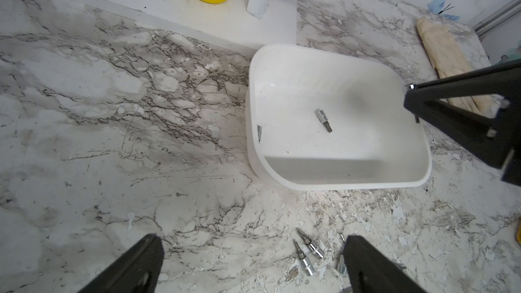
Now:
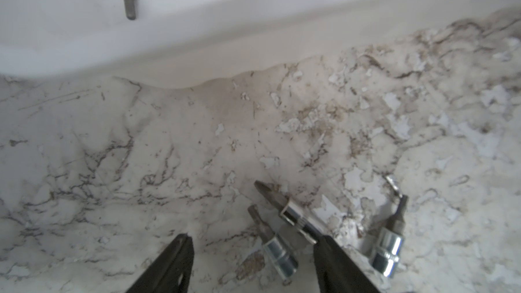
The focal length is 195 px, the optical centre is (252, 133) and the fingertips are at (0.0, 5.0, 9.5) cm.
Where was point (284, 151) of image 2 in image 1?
[307, 219]
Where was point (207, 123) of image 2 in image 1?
[278, 202]
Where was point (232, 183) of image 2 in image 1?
[286, 231]
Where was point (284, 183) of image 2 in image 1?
[307, 233]
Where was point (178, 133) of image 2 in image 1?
[266, 204]
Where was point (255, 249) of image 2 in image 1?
[294, 265]
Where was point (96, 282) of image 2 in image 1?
[212, 284]
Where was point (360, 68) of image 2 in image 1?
[331, 191]
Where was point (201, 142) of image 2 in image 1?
[275, 210]
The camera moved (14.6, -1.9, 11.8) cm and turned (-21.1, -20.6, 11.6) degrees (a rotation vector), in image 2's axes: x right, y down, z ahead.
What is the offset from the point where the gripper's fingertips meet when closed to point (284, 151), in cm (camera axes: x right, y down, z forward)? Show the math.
In image 1: (307, 219)
Lens distortion: small
Corrected for the turn = (307, 219) rotated by (21.1, 20.6, -11.6) degrees = (398, 129)
Parallax in x = 398 - 284 = 114 px
Pixels from centre = 398 - 252 = 146 px
Depth = (focal length · move right - pixels from centre · move ahead) / parallax = (195 · 14.6 - 146 · 11.8) / 114 = (2847 - 1722.8) / 114 = 1124.2 / 114 = 9.9 cm
Right of the camera = (x - centre x) · depth / focal length = (284 - 252) · 9.9 / 195 = 1.6 cm
Down from the camera = (y - centre y) · depth / focal length = (151 - 133) · 9.9 / 195 = 0.9 cm
Offset = (right, down, depth) - fingertips = (1.6, 0.9, 9.9) - (0.0, 5.0, 9.5) = (1.6, -4.1, 0.4) cm
Between the fingers? no
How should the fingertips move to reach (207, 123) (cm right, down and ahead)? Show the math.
In image 1: (278, 202)
Lens distortion: small
Corrected for the turn = (278, 202) rotated by (21.1, 20.6, -11.6) degrees = (360, 116)
Parallax in x = 360 - 207 = 153 px
Pixels from centre = 360 - 252 = 108 px
Depth = (focal length · move right - pixels from centre · move ahead) / parallax = (195 · 14.6 - 108 · 11.8) / 153 = (2847 - 1274.4) / 153 = 1572.6 / 153 = 10.3 cm
Right of the camera = (x - centre x) · depth / focal length = (207 - 252) · 10.3 / 195 = -2.4 cm
Down from the camera = (y - centre y) · depth / focal length = (123 - 133) · 10.3 / 195 = -0.5 cm
Offset = (right, down, depth) - fingertips = (-2.4, -0.5, 10.3) - (0.0, 5.0, 9.5) = (-2.4, -5.5, 0.8) cm
Between the fingers? no
